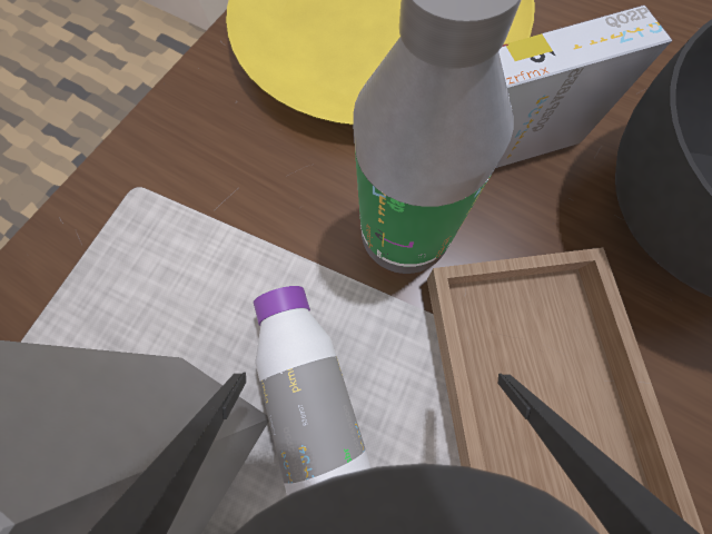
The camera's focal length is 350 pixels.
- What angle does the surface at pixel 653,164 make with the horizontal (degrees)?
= 86
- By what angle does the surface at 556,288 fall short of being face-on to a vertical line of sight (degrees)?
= 0
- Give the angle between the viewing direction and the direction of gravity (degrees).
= 18
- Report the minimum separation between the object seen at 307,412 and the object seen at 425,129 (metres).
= 0.047
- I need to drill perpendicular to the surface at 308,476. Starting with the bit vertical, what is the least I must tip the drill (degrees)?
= 13
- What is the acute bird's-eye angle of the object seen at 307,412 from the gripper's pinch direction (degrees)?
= 71
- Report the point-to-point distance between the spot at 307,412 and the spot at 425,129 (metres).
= 0.131
